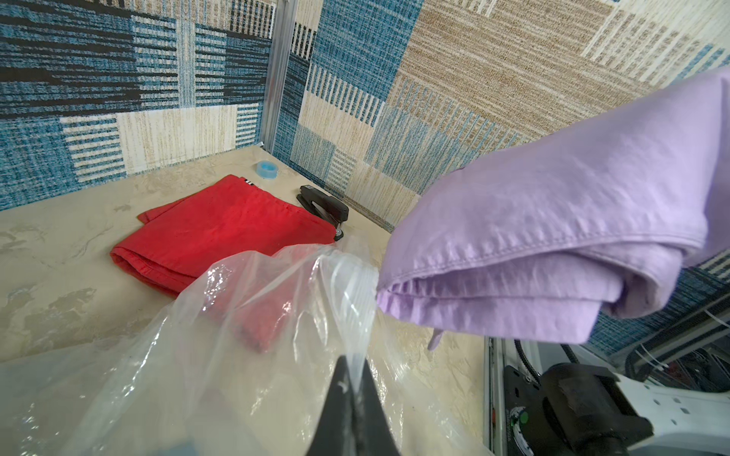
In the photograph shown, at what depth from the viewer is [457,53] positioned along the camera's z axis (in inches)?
19.52

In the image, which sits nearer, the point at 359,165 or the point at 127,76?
the point at 127,76

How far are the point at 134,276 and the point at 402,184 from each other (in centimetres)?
54.5

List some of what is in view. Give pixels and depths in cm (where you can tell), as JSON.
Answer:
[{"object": "folded lilac trousers", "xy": [553, 221]}, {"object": "red trousers", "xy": [221, 233], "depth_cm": 43.5}, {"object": "clear vacuum bag", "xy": [190, 355]}]

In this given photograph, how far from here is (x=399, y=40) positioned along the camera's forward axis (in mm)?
538

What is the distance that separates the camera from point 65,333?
0.281m

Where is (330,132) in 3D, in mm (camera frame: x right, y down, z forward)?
(-62, -229, 697)

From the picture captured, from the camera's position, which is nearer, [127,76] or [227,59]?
[127,76]

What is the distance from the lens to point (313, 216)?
542 mm

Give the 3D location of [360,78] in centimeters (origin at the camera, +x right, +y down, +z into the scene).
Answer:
(1.7, -32.0, 60.7)

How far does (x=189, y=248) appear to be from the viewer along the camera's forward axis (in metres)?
0.390

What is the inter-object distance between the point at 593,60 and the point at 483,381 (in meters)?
0.523

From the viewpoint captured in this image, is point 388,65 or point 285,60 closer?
point 388,65

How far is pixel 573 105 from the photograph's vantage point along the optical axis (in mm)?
445

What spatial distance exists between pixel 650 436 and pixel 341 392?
39.5cm

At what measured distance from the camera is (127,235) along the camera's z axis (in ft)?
1.307

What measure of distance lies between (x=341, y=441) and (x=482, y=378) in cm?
46.7

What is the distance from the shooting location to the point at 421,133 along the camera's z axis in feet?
1.917
